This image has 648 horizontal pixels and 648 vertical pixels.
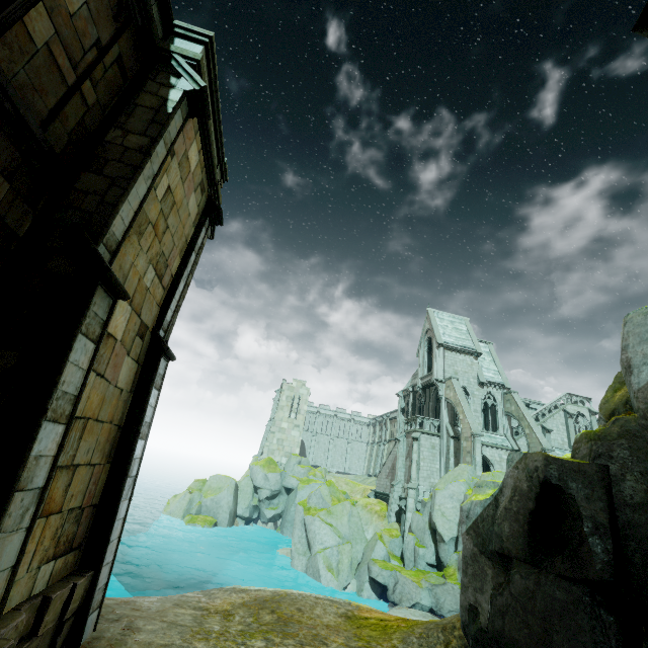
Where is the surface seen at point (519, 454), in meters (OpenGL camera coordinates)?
(4.94, -3.28, -8.17)

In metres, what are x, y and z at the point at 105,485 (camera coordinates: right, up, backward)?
(-4.62, -3.42, -6.86)

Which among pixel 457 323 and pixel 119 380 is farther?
pixel 457 323

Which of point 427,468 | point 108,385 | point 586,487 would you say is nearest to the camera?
point 108,385

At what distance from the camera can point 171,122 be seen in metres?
6.48

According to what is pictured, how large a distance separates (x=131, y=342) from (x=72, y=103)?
14.5 ft

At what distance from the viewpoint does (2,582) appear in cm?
374

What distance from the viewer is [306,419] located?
66000mm

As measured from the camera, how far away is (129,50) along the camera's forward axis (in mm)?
6527

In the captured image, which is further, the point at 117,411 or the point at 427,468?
the point at 427,468

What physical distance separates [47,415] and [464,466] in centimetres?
2887

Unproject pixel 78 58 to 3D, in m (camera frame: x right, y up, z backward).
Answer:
(-4.07, 4.41, -5.37)

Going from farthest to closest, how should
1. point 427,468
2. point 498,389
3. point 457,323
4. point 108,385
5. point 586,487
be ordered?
point 457,323
point 498,389
point 427,468
point 586,487
point 108,385

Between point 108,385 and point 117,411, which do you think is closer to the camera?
point 108,385

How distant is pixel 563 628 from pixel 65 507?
9598 mm

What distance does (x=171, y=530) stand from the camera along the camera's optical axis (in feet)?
130

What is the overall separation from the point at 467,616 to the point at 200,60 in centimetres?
1488

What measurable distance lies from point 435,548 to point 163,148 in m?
29.5

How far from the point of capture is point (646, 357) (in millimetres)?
7211

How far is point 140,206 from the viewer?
602 cm

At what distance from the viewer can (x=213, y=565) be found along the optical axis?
33344 millimetres

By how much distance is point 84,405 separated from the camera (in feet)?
18.4

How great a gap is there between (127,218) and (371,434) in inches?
2641
